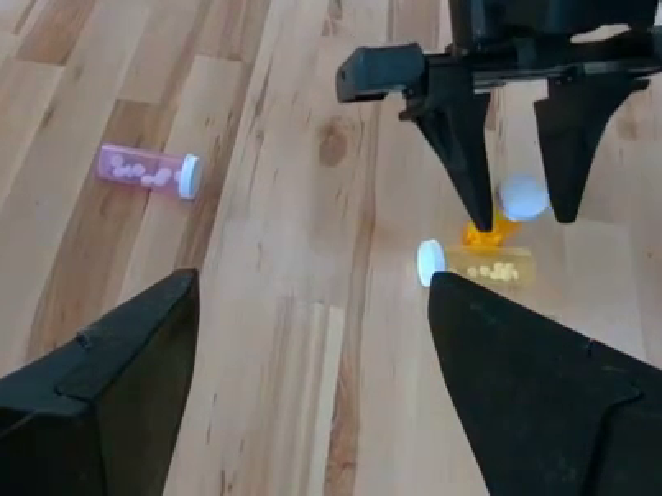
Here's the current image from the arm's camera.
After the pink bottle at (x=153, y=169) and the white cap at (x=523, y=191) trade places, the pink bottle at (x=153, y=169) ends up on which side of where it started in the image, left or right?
right

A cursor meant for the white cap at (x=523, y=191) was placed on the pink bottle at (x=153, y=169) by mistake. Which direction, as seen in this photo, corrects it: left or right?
right

